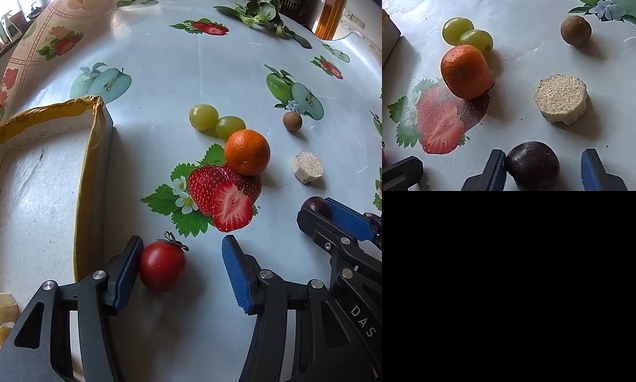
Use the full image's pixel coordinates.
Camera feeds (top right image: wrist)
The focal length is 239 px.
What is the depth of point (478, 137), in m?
0.148
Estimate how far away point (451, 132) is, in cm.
15.3
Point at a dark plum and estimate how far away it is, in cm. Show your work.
Pixel: (533, 166)
Endpoints: (518, 145), (550, 188)
Size in the image = sqrt((550 - 518)^2 + (188 - 145)^2) = 54 px
Real size ≈ 2.7 cm
Depth = focal length * real size / size in the image = 239 * 2.7 / 54 = 12.0 cm
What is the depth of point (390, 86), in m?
0.187
